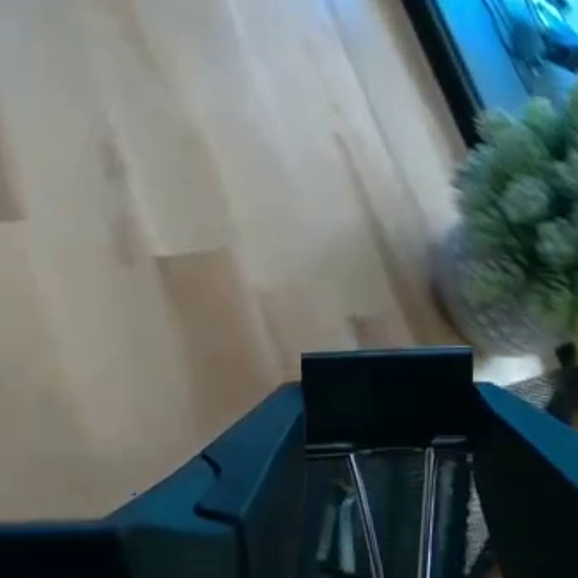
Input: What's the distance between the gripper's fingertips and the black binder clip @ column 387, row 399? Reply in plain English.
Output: The distance separating the black binder clip @ column 387, row 399 from the fingertips is 0.9 centimeters.
